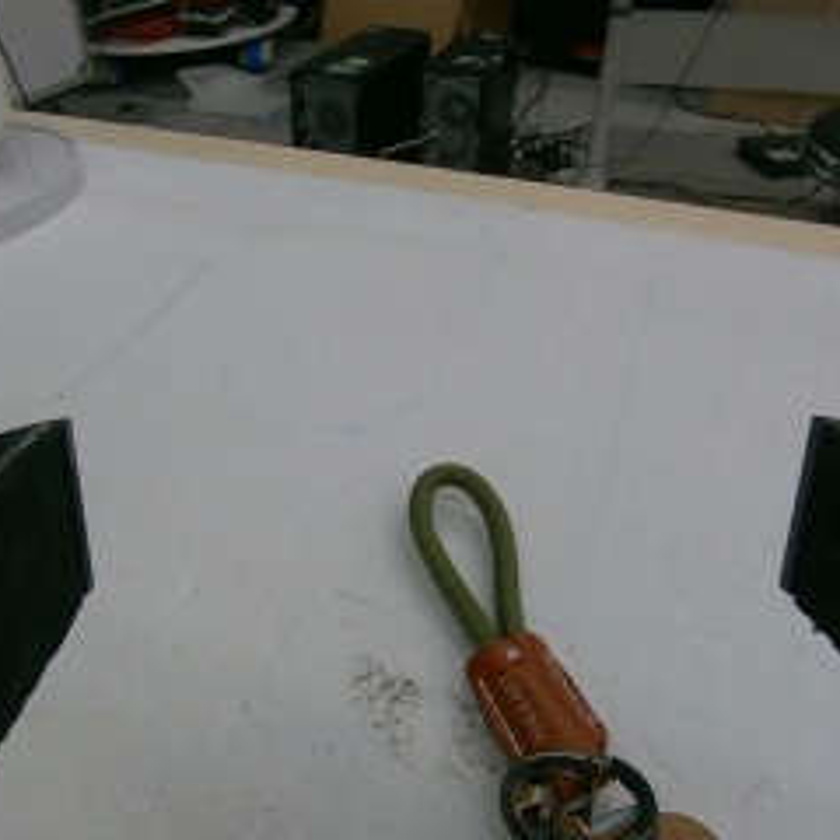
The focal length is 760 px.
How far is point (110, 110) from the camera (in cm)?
244.5
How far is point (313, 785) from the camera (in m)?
0.182
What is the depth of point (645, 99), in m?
2.363
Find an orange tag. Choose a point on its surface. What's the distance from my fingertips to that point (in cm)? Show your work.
Where the fingertips would meet: at (412, 463), depth ~ 11.2 cm
Orange tag: at (540, 719), depth ~ 17.9 cm
Ahead = object depth - fingertip depth = 17.9 - 11.2 = 6.7 cm
Right of the fingertips ~ 3.6 cm
Down from the fingertips ~ 6.4 cm
Straight-line distance = sqrt(ahead**2 + right**2 + down**2) = sqrt(6.7**2 + 3.6**2 + 6.4**2) = 9.9 cm
